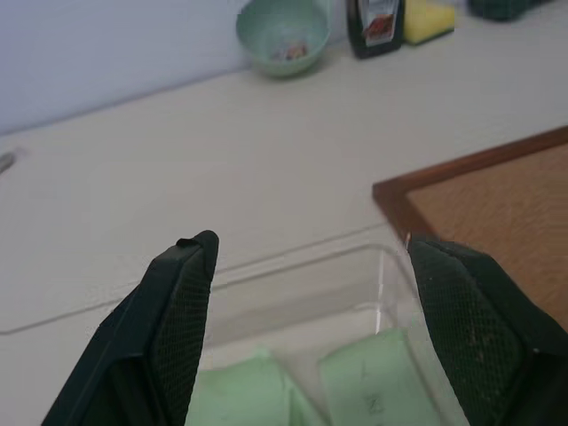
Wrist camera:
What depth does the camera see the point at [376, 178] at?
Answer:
311 millimeters
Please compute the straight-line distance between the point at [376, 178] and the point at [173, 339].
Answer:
271 millimeters
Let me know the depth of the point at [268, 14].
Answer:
511 millimeters
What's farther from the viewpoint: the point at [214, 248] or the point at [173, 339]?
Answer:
the point at [214, 248]
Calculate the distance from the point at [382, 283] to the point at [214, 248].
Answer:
162 millimeters
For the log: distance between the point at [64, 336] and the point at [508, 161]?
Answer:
373 millimeters
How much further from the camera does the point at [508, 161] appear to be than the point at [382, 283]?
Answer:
43 millimeters
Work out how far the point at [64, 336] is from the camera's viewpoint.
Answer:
263 millimeters
